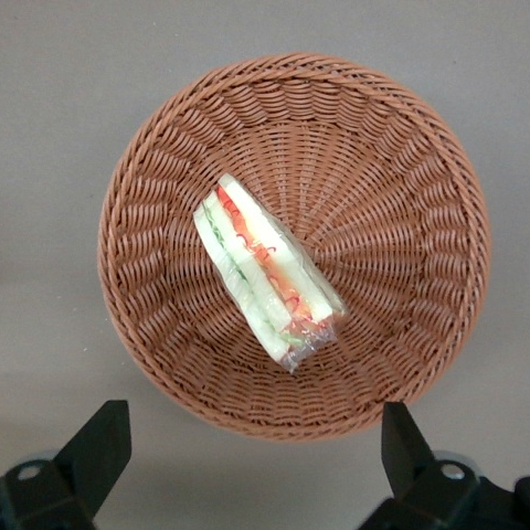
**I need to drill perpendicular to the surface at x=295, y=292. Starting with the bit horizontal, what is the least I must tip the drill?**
49 deg.

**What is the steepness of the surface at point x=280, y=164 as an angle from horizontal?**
3 deg.

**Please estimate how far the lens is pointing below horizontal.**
79 deg.

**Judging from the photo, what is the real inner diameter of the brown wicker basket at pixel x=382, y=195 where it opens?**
272 mm.

